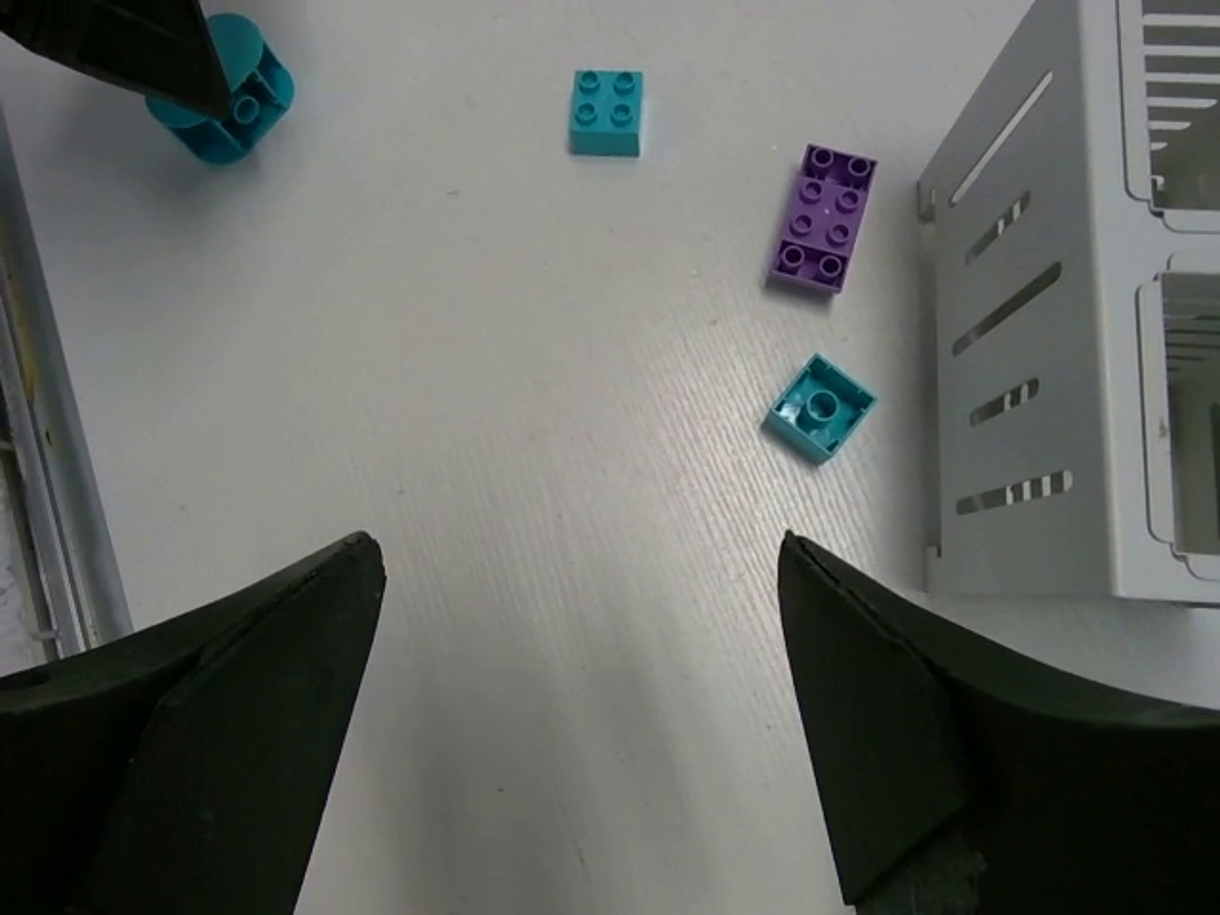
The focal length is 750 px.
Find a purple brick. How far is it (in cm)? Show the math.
Location: (820, 229)
Opposite edges: (789, 209), (858, 228)
Size in the image = sqrt((858 - 789)**2 + (228 - 209)**2) = 72 px
Real size ~ 3.1 cm
Distance = focal length * real size / size in the image = 750 * 3.1 / 72 = 32.3 cm
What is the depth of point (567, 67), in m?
0.363
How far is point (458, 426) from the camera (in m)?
0.337
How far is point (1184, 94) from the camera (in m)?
0.256
